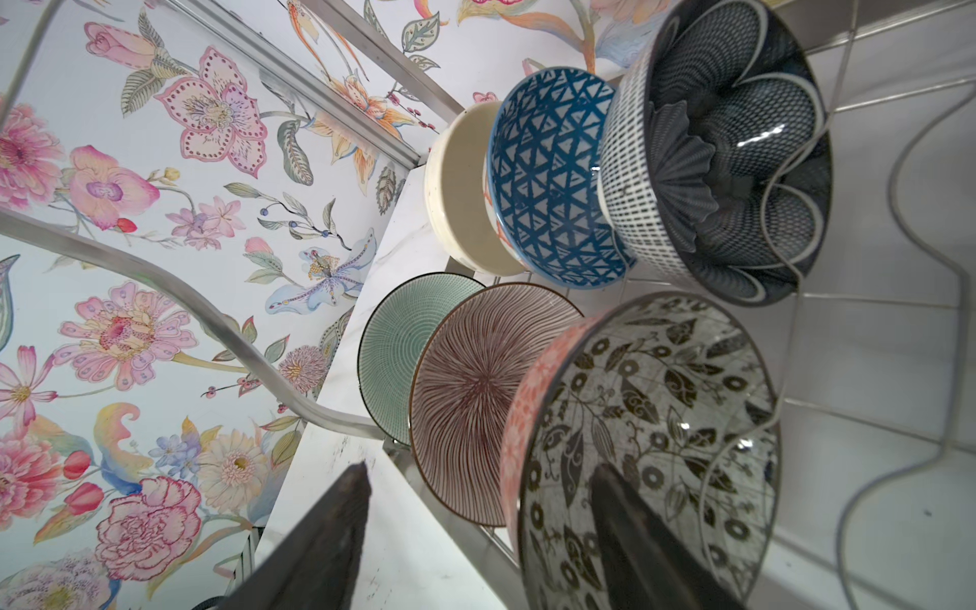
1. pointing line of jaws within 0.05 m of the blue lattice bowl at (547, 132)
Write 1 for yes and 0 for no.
0
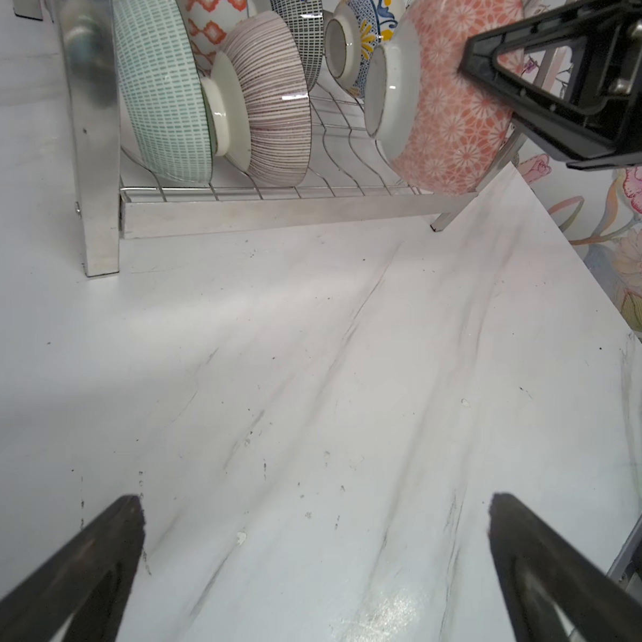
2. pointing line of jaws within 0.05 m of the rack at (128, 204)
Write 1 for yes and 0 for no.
0
